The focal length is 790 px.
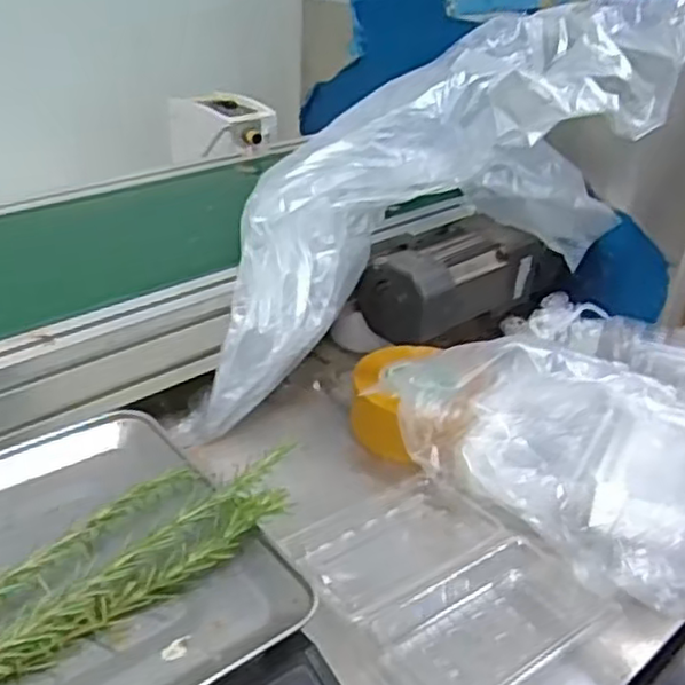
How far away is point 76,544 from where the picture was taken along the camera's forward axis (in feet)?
1.527

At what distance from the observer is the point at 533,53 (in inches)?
34.60

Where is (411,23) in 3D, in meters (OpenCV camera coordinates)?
(0.091, -0.420, 1.054)

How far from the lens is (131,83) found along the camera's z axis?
6.448 feet

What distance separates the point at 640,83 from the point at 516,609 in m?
0.576

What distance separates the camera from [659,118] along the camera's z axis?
0.838 m

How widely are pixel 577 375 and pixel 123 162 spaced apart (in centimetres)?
165.6

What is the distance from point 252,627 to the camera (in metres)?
0.439

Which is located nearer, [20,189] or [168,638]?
[168,638]

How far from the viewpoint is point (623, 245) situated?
35.39 inches

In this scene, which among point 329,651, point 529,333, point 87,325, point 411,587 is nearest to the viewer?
point 329,651

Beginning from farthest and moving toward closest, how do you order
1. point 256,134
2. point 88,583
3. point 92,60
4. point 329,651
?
point 92,60 > point 256,134 > point 329,651 > point 88,583

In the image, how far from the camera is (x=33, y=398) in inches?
25.46

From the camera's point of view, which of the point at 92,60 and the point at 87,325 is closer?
the point at 87,325

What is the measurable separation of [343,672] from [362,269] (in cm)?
42.3

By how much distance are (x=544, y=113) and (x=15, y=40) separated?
1491 millimetres

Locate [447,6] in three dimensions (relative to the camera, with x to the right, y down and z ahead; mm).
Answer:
(132, -425, 1015)

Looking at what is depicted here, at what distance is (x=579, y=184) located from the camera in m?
0.895

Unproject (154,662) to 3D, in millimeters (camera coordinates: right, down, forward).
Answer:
(-102, 173, 419)

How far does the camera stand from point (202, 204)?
0.910 m

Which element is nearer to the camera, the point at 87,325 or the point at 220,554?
the point at 220,554

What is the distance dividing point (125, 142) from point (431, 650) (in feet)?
5.717

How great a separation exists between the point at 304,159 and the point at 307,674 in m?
0.490
